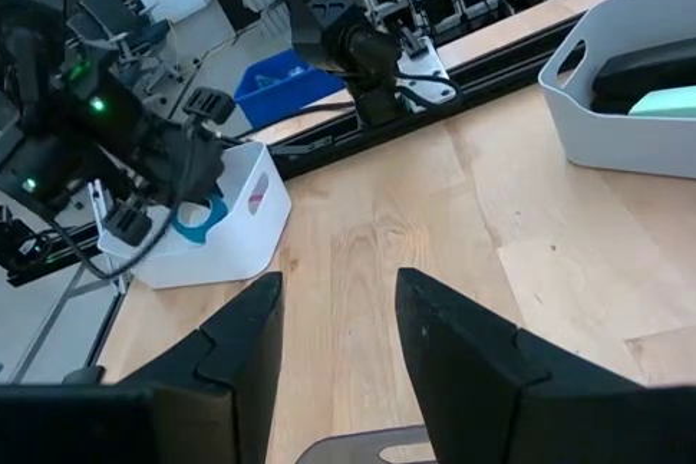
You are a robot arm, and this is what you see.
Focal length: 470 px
(1) In the camera image, which side of the white plastic bin at (184, 263) is the hand on: right or left?
a) right b) left
Solution: a
(2) Would the blue tape roll at (194, 233) need to be nudged right or left to be horizontally centred in the image?
a) left b) right
Solution: b
(3) Will moving the gripper forward by 0.17 metres undershoot the blue tape roll at (194, 233) at the fingertips?
a) Yes b) No
Solution: a
